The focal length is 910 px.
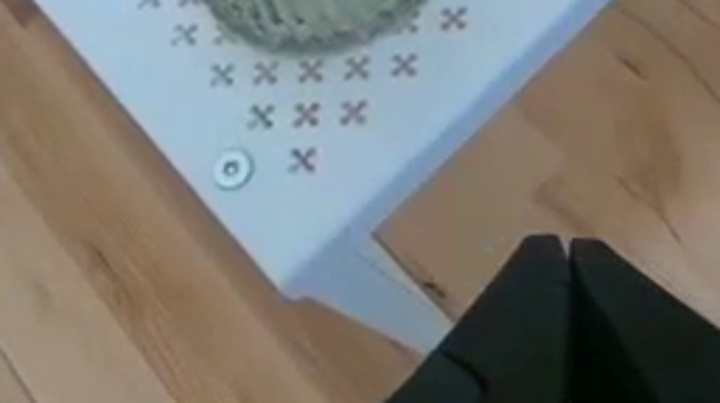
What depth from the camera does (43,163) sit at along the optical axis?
425mm

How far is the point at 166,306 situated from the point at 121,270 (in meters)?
0.027

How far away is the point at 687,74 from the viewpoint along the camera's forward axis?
0.348 meters

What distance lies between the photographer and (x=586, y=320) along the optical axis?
0.272 feet

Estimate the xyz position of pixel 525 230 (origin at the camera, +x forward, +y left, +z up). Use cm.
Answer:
(35.1, -6.4, -1.1)

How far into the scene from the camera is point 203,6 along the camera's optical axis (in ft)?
0.763

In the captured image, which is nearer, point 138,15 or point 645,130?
point 138,15

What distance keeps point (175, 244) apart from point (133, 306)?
29 mm

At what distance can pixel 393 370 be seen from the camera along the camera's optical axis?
0.352m

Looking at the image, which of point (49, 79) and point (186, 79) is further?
point (49, 79)

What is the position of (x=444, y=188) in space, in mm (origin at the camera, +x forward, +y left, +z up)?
(365, -34, 5)

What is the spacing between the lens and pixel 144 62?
0.762ft

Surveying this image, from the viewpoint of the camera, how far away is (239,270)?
1.253 ft

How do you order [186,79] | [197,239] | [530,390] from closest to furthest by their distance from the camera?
1. [530,390]
2. [186,79]
3. [197,239]

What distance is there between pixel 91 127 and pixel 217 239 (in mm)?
85

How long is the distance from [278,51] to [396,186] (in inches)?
1.74

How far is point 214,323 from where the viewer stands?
378mm

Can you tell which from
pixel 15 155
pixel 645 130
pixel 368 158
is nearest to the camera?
pixel 368 158

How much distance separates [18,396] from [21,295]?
0.041m

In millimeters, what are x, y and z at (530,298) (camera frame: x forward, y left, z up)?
(84, -16, -9)

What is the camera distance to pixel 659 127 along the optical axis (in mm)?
346

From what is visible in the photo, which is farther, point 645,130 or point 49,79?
point 49,79

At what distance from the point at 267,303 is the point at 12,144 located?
14.8cm
